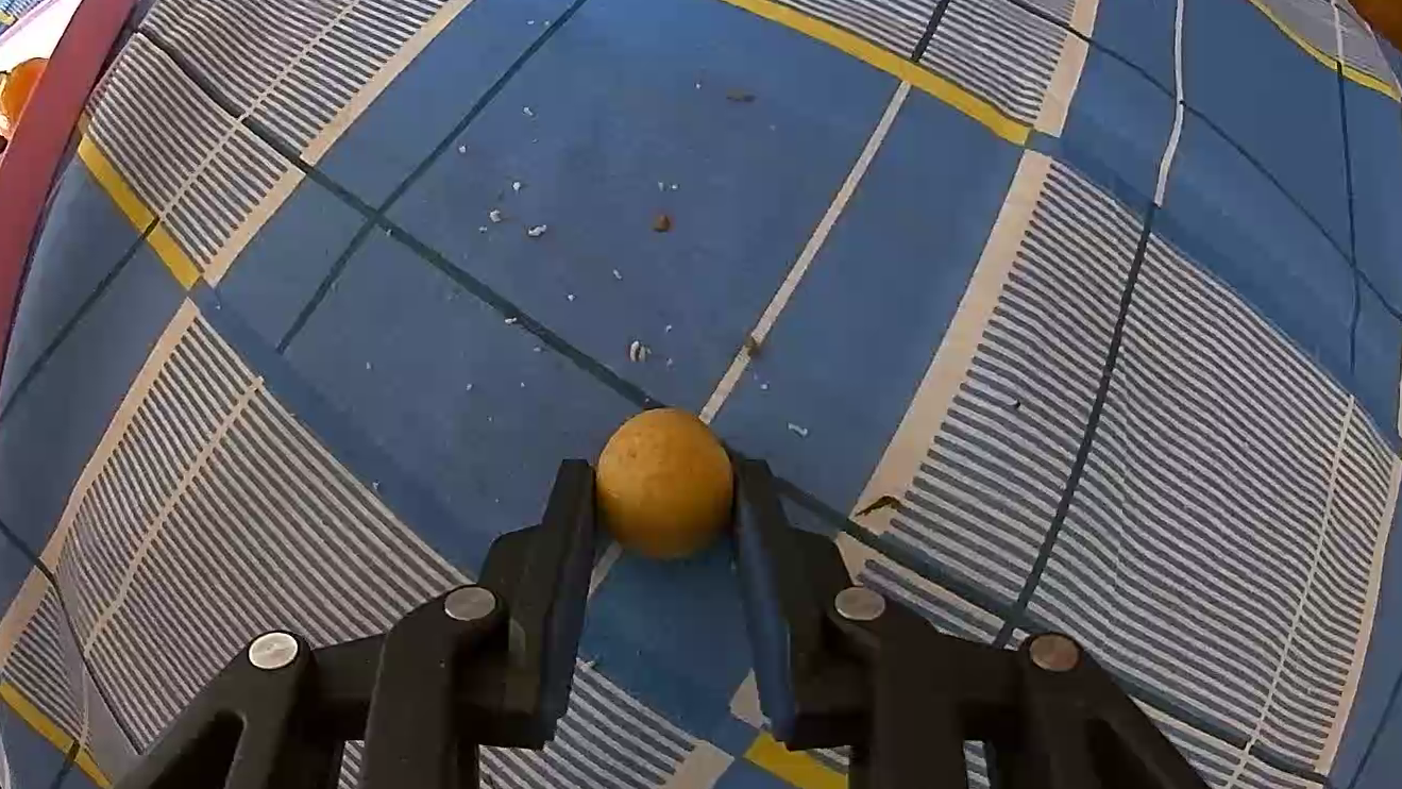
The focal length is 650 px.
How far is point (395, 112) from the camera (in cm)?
16.9
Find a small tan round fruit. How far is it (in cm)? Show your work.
Position in the image: (661, 481)
Opposite edges: (664, 408), (664, 557)
Apparent size = 557 − 408 = 149 px
Real size ≈ 2.7 cm
Distance = focal length × real size / apparent size = 650 × 2.7 / 149 = 11.8 cm
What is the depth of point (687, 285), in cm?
14.3
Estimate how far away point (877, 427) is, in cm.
12.7
